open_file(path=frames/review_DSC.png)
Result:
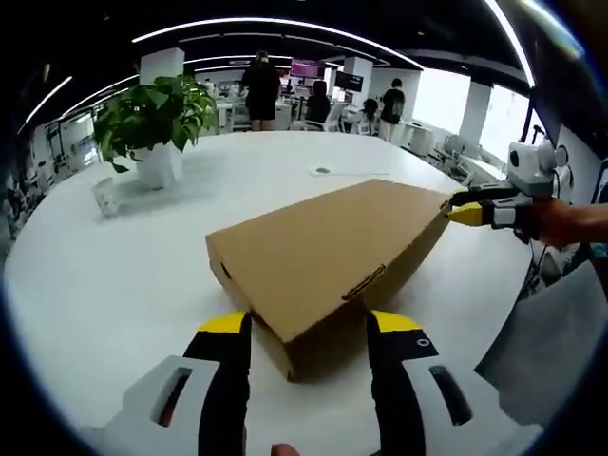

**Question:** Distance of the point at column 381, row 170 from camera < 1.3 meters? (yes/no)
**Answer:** Yes

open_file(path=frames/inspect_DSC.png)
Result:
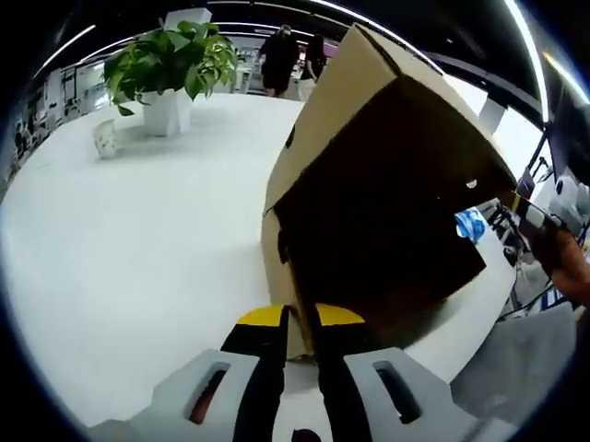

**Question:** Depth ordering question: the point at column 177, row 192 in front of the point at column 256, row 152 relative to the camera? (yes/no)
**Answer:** Yes

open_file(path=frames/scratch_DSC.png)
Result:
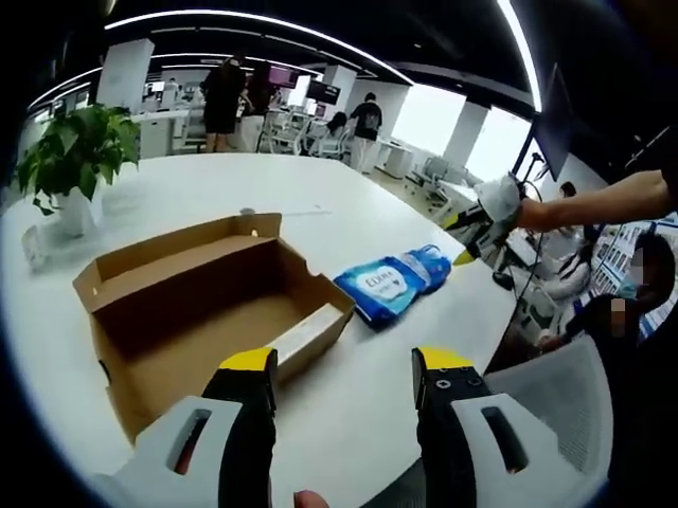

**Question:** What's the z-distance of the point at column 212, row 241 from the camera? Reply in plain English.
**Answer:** The point at column 212, row 241 is at a depth of 0.37 meters.

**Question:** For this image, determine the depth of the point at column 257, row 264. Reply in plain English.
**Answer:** Seen from the camera, the point at column 257, row 264 lies at a depth of 0.31 meters.

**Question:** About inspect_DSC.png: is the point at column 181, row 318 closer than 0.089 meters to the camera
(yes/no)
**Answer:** No

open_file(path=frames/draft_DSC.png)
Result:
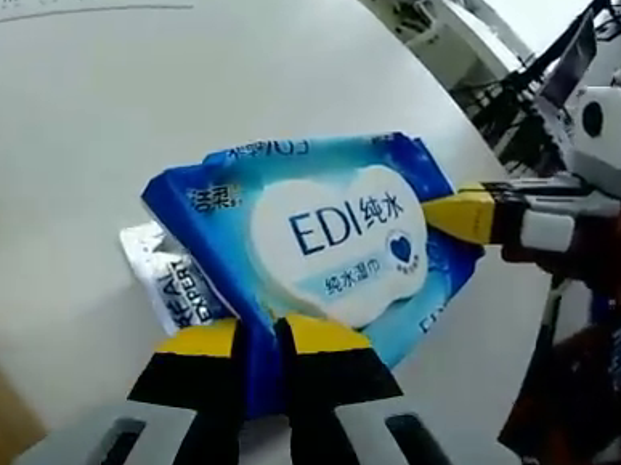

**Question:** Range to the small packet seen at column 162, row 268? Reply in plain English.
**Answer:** The small packet seen at column 162, row 268 lies at roughly 0.18 meters from the camera.

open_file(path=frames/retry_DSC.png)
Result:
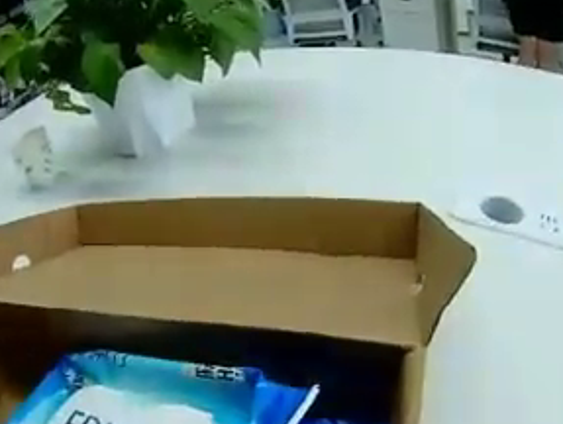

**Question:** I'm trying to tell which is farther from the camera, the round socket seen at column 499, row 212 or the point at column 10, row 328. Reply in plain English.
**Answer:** Of the round socket seen at column 499, row 212 and the point at column 10, row 328, the camera is farther from the round socket seen at column 499, row 212.

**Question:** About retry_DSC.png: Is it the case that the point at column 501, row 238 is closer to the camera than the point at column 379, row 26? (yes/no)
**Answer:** Yes

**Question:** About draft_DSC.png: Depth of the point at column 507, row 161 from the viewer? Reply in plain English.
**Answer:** Along the camera's viewing axis, the point at column 507, row 161 is 1.67 meters out.

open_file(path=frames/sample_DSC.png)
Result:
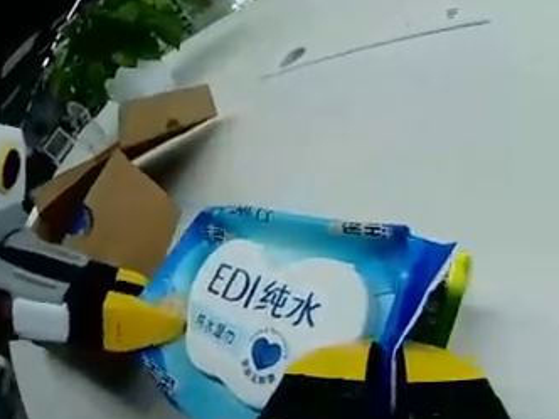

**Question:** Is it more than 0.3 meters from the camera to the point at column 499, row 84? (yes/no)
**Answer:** No

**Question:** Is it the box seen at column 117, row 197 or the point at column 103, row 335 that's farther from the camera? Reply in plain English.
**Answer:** From the camera's viewpoint, the farther of the box seen at column 117, row 197 and the point at column 103, row 335 is the box seen at column 117, row 197.

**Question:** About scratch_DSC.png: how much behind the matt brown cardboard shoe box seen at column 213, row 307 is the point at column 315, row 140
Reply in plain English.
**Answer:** The additional distance from the camera to the point at column 315, row 140, beyond the matt brown cardboard shoe box seen at column 213, row 307, is 2.67 meters.

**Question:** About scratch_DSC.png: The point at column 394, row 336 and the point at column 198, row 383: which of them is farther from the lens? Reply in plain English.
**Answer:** Measured from the camera, the farther of the point at column 394, row 336 and the point at column 198, row 383 is the point at column 394, row 336.

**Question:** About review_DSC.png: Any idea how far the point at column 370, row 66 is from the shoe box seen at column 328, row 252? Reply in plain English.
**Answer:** Measured point to point, the point at column 370, row 66 and the shoe box seen at column 328, row 252 are 7.44 meters apart.

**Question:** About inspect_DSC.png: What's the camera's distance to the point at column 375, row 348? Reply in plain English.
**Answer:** The camera sees the point at column 375, row 348 at a depth of 0.06 meters.

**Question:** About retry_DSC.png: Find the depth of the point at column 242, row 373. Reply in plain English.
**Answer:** The distance from the camera to the point at column 242, row 373 is 0.14 meters.

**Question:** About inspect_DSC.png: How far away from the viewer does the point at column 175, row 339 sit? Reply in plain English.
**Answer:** The scene depth at the point at column 175, row 339 is 0.13 meters.

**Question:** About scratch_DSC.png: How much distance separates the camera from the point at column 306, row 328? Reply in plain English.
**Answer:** From the look of it, the point at column 306, row 328 is 0.24 meters from the camera.

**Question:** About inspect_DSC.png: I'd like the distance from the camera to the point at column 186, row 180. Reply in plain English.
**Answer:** The point at column 186, row 180 is at a depth of 0.28 meters.

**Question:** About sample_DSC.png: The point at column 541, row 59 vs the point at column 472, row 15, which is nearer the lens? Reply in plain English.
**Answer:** In the comparison between the point at column 541, row 59 and the point at column 472, row 15, the closer to the camera is the point at column 541, row 59.

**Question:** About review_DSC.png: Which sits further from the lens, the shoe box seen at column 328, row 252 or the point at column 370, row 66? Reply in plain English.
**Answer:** Depth comparison of the point at column 370, row 66 and the shoe box seen at column 328, row 252: the farther is the point at column 370, row 66.

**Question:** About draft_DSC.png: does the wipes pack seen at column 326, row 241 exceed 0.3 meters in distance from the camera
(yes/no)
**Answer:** No

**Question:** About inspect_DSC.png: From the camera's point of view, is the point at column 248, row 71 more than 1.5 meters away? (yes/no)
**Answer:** Yes

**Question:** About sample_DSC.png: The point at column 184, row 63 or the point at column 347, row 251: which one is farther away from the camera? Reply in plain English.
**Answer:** Looking at the point at column 184, row 63 and the point at column 347, row 251, the one further back is the point at column 184, row 63.

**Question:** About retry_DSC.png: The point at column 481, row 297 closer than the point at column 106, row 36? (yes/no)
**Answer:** Yes

